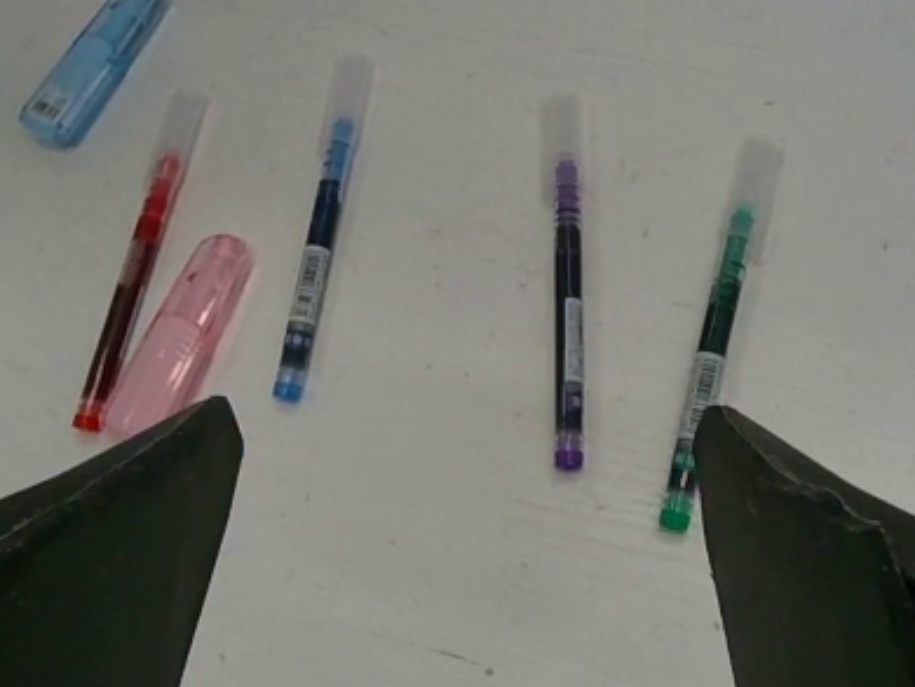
What is the fingertip distance to the green pen at (707, 369) in millimetres? A rough figure will do. -> 172 millimeters
How far must the jaws travel forward to reach the level of the blue pen at (353, 71) in millimetres? A rough figure will do. -> 235 millimeters
Which is more near to the fingers, the pink highlighter or the red pen at (186, 111)? -> The pink highlighter
Is the tool tip left of the blue pen at (353, 71)? Return a boolean. -> False
